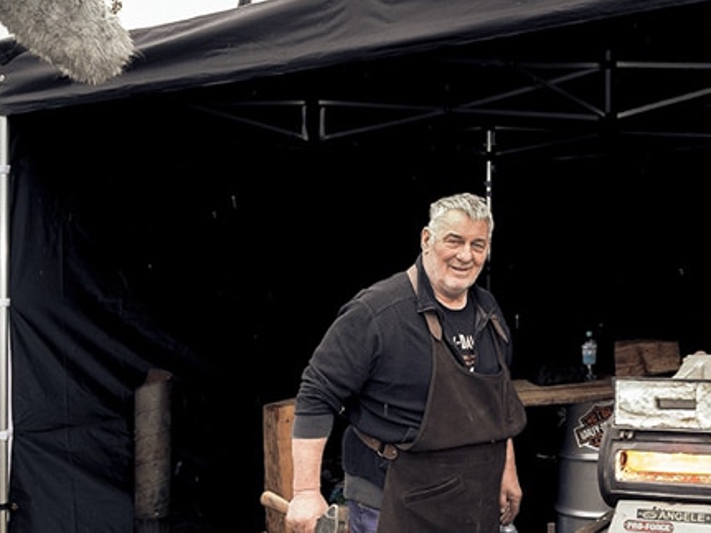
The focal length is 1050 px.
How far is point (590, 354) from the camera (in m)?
6.344
